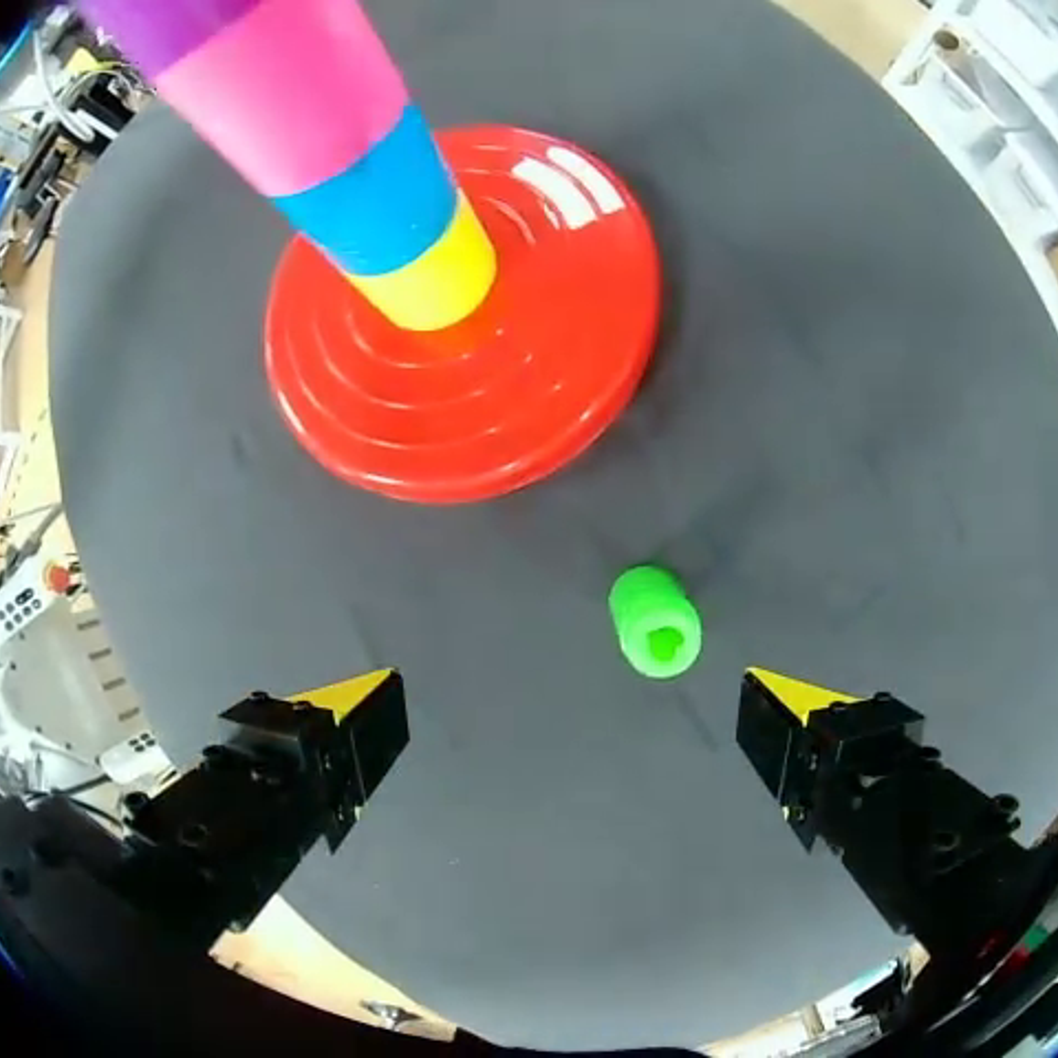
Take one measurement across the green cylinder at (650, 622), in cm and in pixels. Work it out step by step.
Physical span ≈ 2.3 cm
Opposite edges: (618, 632), (694, 610)
Span in pixels = √((694 − 618)² + (632 − 610)²) = 79 px
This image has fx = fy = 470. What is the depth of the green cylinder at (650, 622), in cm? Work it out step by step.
Distance = focal length × physical span ÷ span in pixels = 470 × 2.3 ÷ 79 = 13.7 cm
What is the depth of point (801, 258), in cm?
17.0
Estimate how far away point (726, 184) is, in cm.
16.8
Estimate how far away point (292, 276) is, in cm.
15.5
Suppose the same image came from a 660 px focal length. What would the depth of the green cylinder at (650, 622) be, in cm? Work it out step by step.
Distance = focal length × physical span ÷ span in pixels = 660 × 2.3 ÷ 79 = 19.2 cm
